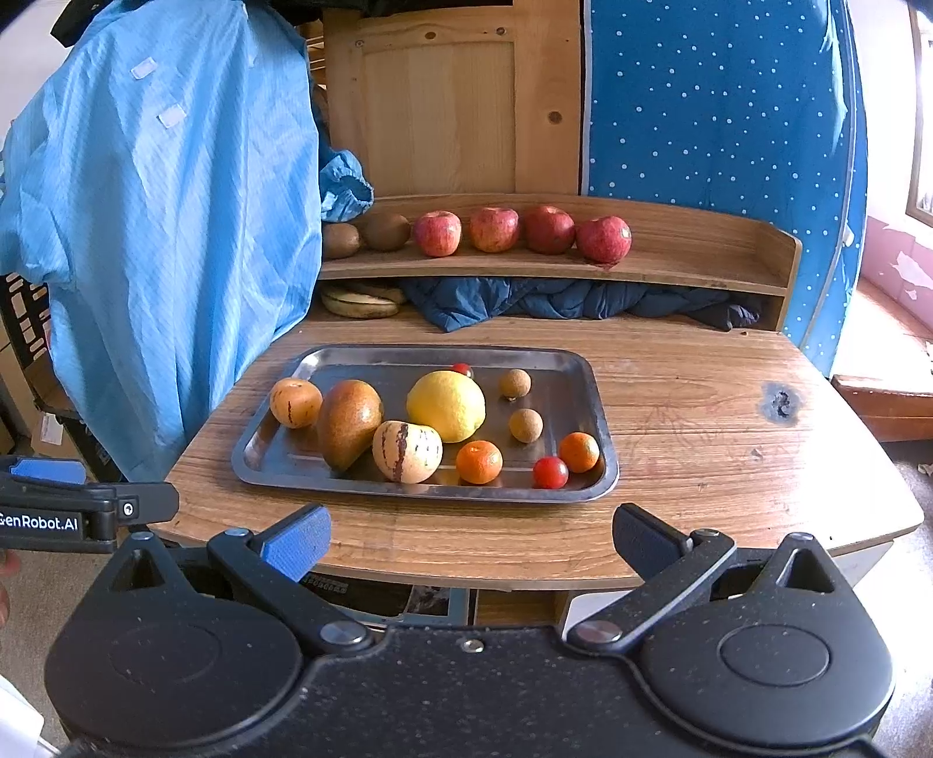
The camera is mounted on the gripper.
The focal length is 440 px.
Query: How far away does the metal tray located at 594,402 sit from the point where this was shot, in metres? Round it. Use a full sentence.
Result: Seen from the camera, the metal tray located at 594,402 lies at a depth of 0.37 m.
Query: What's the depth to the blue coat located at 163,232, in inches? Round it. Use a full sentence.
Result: Looking through the camera, the blue coat located at 163,232 is about 12 in away.
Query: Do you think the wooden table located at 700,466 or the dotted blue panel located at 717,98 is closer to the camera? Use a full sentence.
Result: Comparing how far the wooden table located at 700,466 and the dotted blue panel located at 717,98 are from the camera, the nearer is the wooden table.
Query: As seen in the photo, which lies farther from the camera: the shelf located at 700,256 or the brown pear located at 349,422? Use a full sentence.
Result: Comparing the shelf located at 700,256 with the brown pear located at 349,422, the object at greater depth is the shelf.
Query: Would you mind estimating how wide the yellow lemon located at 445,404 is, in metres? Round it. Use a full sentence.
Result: A gripper closing on the yellow lemon located at 445,404 needs an opening of about 0.06 m.
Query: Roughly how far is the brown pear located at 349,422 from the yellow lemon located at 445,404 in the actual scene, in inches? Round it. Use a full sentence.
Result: The estimated distance from the yellow lemon located at 445,404 to the brown pear located at 349,422 is 3 in.
